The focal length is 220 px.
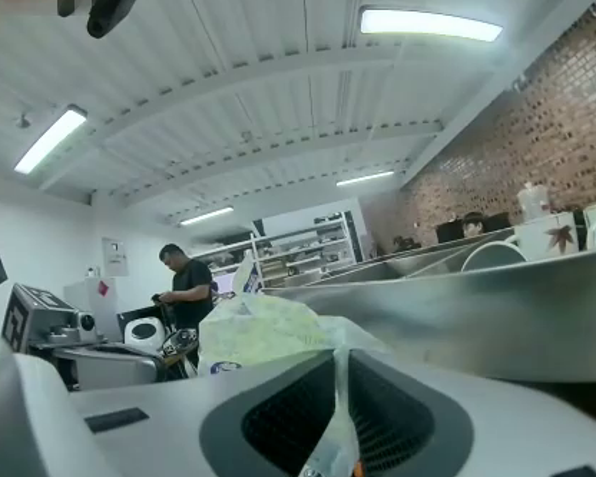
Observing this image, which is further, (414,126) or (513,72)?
(414,126)

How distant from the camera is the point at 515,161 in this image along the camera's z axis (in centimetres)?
124.8

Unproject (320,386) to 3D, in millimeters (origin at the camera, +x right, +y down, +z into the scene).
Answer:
(8, 69, 89)

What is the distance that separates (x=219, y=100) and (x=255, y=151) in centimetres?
90.4

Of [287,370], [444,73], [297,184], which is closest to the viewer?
[287,370]

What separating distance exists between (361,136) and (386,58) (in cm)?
112.0

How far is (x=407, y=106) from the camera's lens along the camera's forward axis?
1978 millimetres

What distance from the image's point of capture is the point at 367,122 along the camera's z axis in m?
2.255

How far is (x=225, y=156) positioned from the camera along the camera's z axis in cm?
258.4

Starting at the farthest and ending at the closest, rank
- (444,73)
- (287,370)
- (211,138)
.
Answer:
(211,138) > (444,73) > (287,370)

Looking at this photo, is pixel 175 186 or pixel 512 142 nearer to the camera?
pixel 512 142

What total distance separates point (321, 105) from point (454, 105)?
5.220 feet

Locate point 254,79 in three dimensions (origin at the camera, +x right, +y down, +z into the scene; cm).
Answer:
(-37.4, -117.1, 142.9)

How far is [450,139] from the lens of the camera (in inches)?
81.49

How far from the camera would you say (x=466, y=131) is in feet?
5.855

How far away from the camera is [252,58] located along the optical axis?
1.363 meters

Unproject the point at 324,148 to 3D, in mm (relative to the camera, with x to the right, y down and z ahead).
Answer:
(289, -1087, 2472)

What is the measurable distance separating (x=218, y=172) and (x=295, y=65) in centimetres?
168.1

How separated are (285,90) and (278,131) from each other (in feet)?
1.874

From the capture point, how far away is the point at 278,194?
3.471 m

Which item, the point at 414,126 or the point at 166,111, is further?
the point at 414,126

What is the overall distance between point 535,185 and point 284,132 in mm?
2537

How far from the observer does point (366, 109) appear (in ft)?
6.657
